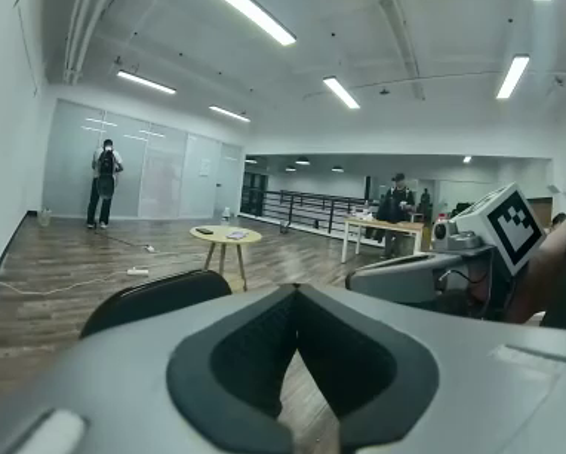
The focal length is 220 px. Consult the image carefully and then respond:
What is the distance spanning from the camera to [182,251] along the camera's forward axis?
317.0 centimetres

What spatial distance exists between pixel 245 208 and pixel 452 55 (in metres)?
5.68

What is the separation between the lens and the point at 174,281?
464 millimetres

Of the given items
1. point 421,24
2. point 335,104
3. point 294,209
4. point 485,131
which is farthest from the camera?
point 294,209

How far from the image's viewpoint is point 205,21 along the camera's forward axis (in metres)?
2.36

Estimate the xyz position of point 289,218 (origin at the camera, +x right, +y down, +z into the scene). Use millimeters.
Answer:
(158, -190, 5409)

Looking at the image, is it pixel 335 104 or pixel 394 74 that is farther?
pixel 335 104

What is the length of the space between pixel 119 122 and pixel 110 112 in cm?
28.1

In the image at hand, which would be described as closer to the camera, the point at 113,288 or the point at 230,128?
the point at 113,288

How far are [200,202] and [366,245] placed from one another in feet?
13.76

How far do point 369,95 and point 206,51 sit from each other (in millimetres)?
3362

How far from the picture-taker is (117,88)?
3.42 meters

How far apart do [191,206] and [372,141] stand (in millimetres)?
4569

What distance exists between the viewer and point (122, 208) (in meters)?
4.22

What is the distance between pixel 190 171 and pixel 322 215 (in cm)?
343.7

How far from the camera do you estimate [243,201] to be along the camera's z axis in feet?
20.38

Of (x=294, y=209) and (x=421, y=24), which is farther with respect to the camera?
(x=294, y=209)

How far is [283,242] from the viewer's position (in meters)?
4.46

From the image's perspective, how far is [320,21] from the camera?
7.121ft

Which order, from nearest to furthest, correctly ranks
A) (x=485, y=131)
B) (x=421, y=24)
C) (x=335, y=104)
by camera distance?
1. (x=421, y=24)
2. (x=485, y=131)
3. (x=335, y=104)

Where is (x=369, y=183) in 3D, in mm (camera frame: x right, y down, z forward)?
(2007, -964, 4882)

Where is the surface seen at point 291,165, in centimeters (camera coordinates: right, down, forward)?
(21.1, -162.9, 578.4)

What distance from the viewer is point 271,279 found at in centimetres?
267.0
